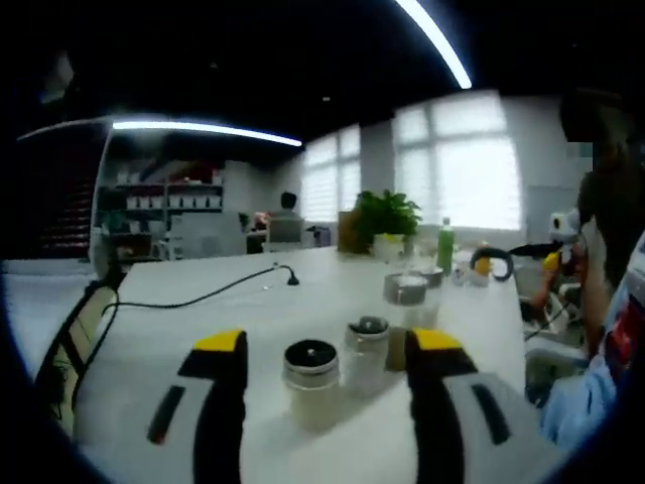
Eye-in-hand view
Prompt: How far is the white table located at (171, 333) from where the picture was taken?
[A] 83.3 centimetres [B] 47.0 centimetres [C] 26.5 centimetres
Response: [C]

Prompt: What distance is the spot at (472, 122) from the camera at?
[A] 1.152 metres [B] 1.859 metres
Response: [B]

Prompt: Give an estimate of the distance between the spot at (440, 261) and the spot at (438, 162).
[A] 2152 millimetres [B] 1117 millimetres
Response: [A]

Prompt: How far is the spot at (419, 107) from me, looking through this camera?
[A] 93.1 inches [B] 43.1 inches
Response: [A]

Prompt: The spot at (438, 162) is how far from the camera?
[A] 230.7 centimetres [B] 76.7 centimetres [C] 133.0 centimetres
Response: [A]

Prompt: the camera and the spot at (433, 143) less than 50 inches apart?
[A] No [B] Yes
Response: [A]

